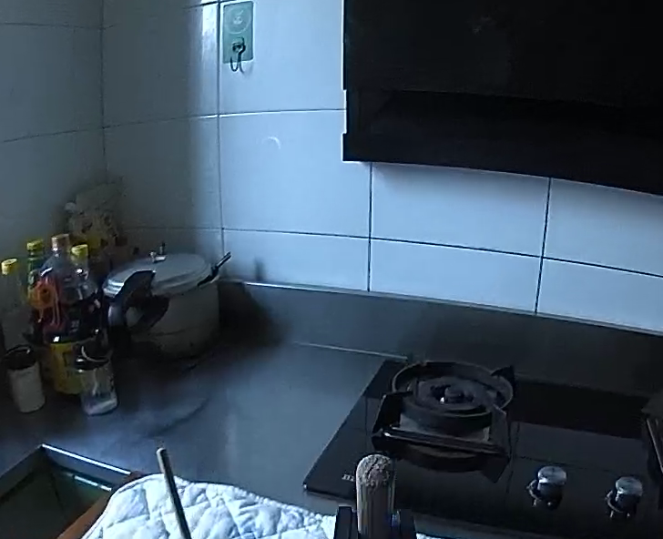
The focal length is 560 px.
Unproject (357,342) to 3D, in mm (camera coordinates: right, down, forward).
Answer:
(51, 145, 1105)

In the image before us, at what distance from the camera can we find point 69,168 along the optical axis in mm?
1144

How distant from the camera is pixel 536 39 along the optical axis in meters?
0.797

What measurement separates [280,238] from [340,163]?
0.199 metres

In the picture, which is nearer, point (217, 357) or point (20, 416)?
point (20, 416)

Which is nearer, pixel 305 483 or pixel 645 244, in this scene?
pixel 305 483

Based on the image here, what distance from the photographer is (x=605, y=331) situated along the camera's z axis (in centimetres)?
92.5

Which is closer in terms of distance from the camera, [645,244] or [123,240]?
[645,244]

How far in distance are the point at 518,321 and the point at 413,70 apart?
48.3 cm

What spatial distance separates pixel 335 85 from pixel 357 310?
0.438 m

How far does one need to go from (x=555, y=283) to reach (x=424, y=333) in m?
0.264

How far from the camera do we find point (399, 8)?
0.860 metres

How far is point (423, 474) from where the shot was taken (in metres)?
0.706

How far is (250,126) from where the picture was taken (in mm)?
1107

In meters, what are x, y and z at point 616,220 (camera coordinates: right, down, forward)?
(0.494, -0.104, 0.900)

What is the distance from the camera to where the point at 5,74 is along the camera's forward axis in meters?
0.937

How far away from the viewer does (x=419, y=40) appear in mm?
865
